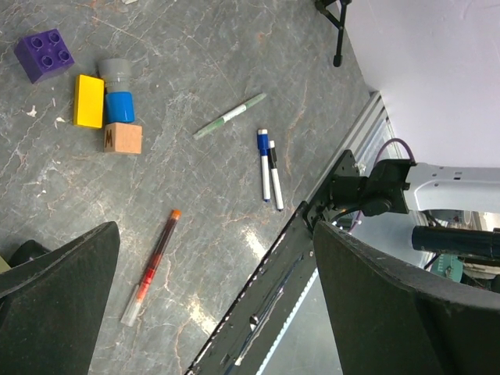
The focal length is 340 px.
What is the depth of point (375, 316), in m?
0.09
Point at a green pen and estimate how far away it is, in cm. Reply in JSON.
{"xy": [250, 103], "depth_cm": 49.9}
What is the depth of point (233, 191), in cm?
48.5
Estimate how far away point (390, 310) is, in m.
0.08
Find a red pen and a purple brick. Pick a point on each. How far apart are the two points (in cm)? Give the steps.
Red pen: at (133, 308), depth ~ 37.9 cm
Purple brick: at (43, 55), depth ~ 28.7 cm
Offset in the image plane ~ 25.6 cm
Depth offset = 37.9 - 28.7 = 9.2 cm
Total distance = sqrt(offset in the image plane**2 + depth offset**2) = sqrt(25.6**2 + 9.2**2) = 27.2 cm
